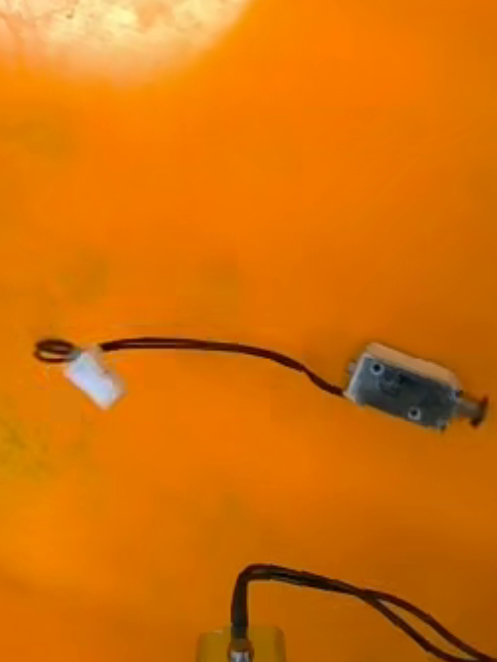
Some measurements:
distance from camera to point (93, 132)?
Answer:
Approximately 5.9 in.
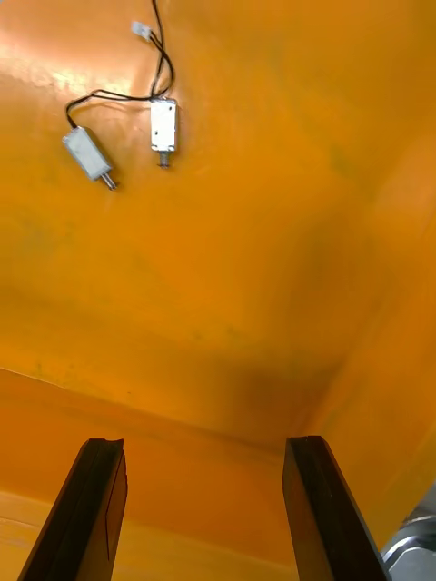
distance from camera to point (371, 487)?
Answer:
Approximately 6.1 in.
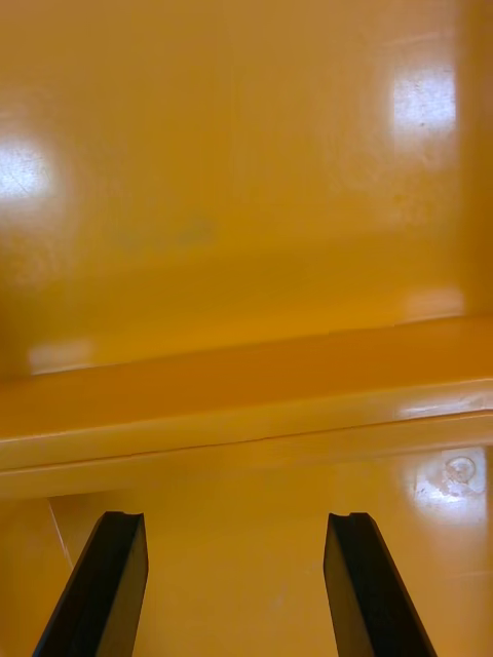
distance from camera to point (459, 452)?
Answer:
Approximately 9.5 in.
